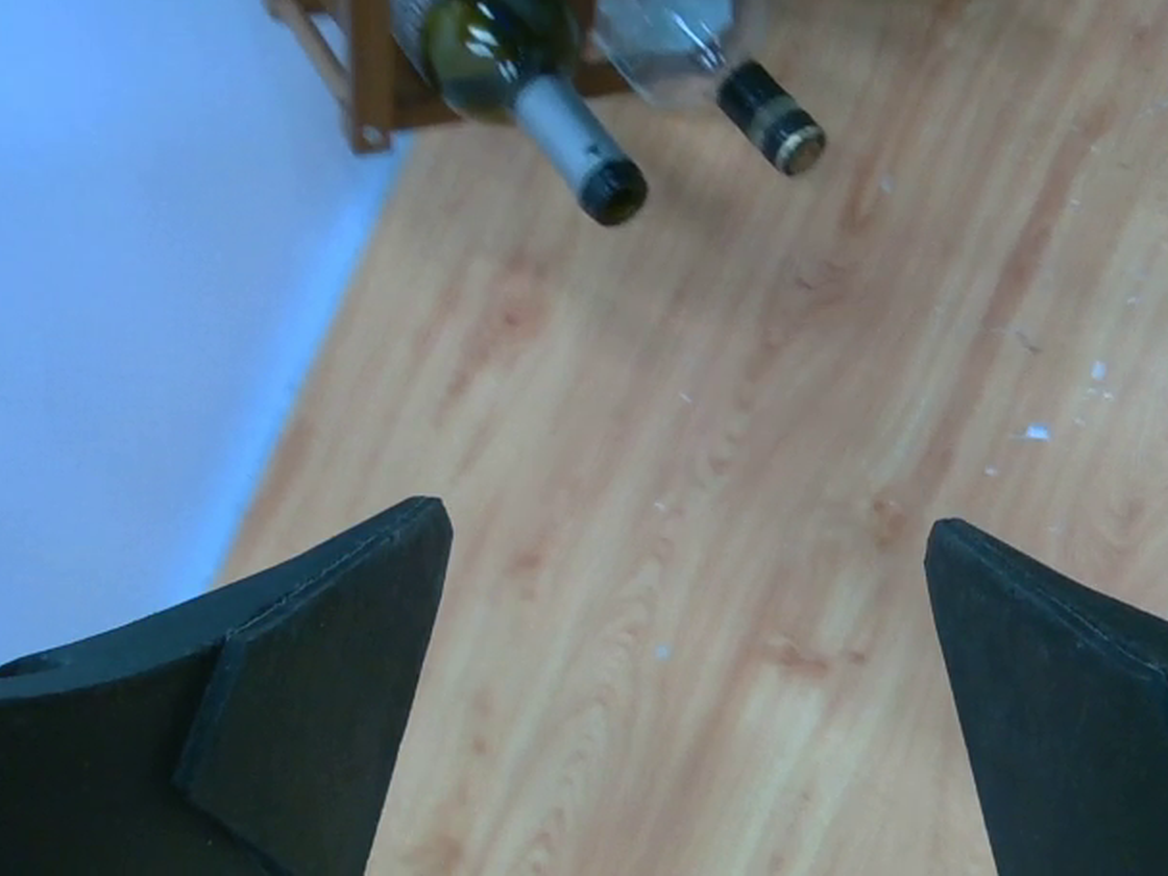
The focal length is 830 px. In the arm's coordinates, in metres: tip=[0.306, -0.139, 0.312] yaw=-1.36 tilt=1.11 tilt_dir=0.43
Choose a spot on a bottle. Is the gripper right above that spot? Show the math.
Bottle: pixel (485, 29)
Spot straight below the gripper: (930, 568)
Error right in the picture ≈ -0.155 m
Error up in the picture ≈ 0.227 m
Picture right, in the arm's axes = (cos(yaw), sin(yaw)) = (cos(-1.36), sin(-1.36)) = (0.209, -0.978)
Picture up, in the arm's axes = (-sin(yaw), cos(yaw)) = (0.978, 0.209)
Move = error right * picture right + error up * picture up = -0.155 * (0.209, -0.978) + 0.227 * (0.978, 0.209) = (0.190, 0.199) m
New position = tip + move = (0.306, -0.139) + (0.190, 0.199) = (0.496, 0.060) m
Length of the move = sqrt(0.190^2 + 0.199^2) = 0.275 m
Lined up (within 0.02 m)? 0.275 >= 0.02, so no
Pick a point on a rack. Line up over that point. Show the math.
Rack: pixel (360, 2)
Spot straight below the gripper: (930, 568)
Error right in the picture ≈ -0.194 m
Error up in the picture ≈ 0.229 m
Picture right, in the arm's axes = (cos(yaw), sin(yaw)) = (cos(-1.36), sin(-1.36)) = (0.209, -0.978)
Picture up, in the arm's axes = (-sin(yaw), cos(yaw)) = (0.978, 0.209)
Move = error right * picture right + error up * picture up = -0.194 * (0.209, -0.978) + 0.229 * (0.978, 0.209) = (0.183, 0.238) m
New position = tip + move = (0.306, -0.139) + (0.183, 0.238) = (0.489, 0.099) m
Length of the move = sqrt(0.183^2 + 0.238^2) = 0.300 m
Already lined up (within 0.02 m)? 0.300 >= 0.02, so no
